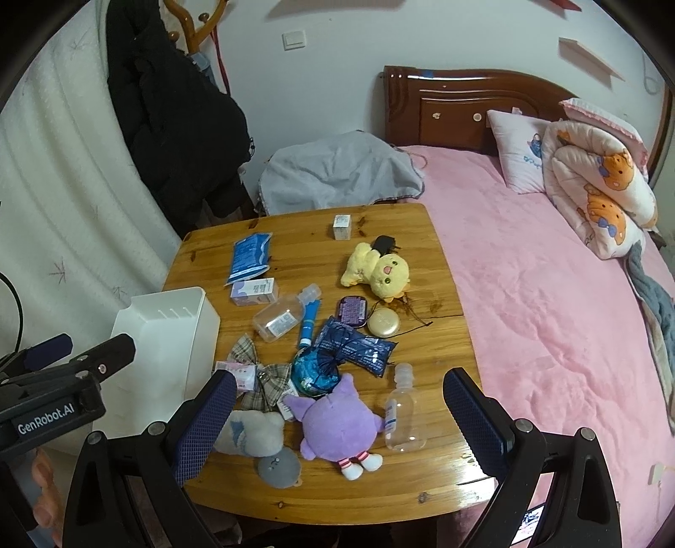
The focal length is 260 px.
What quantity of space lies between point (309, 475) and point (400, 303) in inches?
12.43

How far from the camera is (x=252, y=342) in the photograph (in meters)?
0.42

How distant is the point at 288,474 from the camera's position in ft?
0.94

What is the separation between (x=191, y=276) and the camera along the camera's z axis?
0.53 m

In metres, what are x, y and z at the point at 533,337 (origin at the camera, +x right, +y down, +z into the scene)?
(0.460, 0.116, 0.477)

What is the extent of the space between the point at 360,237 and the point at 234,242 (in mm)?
296

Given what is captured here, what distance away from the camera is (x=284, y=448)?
0.31m

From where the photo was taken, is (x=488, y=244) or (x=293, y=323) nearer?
(x=293, y=323)

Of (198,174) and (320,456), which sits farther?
(198,174)

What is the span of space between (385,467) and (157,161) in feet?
2.59

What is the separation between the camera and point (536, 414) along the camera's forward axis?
0.39m

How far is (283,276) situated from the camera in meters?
0.49

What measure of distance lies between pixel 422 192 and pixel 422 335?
0.53 metres

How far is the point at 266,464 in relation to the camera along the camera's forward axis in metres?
0.29

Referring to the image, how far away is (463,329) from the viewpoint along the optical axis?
0.39 m

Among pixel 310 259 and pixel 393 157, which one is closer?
pixel 310 259

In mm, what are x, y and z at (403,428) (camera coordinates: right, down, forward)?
(83, 182, 292)
